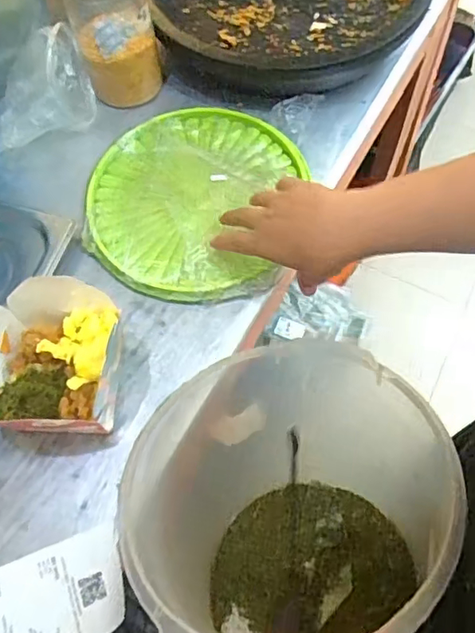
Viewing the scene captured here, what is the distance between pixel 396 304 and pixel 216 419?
0.756 m

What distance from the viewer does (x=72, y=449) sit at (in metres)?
0.514

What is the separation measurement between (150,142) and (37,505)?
1.302 ft

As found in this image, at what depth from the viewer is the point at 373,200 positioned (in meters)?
0.444

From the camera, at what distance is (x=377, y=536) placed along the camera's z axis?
1.952ft

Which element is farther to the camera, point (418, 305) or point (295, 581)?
point (418, 305)

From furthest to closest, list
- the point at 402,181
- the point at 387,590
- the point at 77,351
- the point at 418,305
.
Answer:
the point at 418,305 → the point at 387,590 → the point at 77,351 → the point at 402,181

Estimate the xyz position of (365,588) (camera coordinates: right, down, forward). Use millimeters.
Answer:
(125, 264, 565)

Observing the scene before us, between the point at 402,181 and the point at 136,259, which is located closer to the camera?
the point at 402,181

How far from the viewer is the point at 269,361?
20.61 inches

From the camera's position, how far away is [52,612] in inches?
17.90

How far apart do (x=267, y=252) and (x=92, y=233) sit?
0.204m

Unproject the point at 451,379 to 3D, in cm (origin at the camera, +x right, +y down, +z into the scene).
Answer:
(45.4, 13.1, 119.2)

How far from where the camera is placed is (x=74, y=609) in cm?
45.7

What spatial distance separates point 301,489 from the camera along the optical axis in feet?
2.106

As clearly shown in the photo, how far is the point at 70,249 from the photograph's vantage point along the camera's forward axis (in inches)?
23.77

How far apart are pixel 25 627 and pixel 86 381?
0.191 metres

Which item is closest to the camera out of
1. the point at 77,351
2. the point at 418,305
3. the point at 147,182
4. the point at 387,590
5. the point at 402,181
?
the point at 402,181

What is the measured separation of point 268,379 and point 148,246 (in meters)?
0.189

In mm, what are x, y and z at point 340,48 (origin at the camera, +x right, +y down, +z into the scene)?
(122, -316, 631)

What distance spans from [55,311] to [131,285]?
0.091 m

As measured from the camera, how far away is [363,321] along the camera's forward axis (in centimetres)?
122.4

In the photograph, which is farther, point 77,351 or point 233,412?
point 233,412
